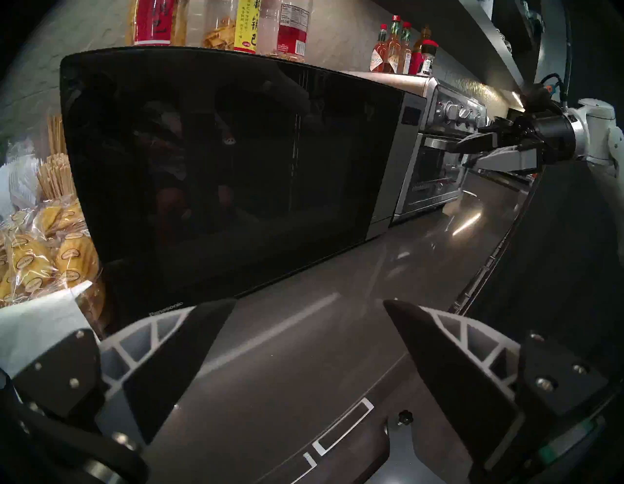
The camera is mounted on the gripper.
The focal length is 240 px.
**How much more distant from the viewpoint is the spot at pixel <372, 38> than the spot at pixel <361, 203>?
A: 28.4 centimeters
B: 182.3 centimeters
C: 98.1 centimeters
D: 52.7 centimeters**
A

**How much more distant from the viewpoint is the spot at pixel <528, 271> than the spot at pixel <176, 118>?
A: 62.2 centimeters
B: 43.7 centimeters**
A

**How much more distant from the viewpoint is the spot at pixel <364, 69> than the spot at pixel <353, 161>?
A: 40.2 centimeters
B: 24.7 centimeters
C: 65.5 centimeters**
A

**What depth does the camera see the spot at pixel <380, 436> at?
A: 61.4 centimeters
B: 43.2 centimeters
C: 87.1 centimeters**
C

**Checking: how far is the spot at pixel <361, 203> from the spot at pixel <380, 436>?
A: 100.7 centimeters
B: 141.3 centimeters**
A

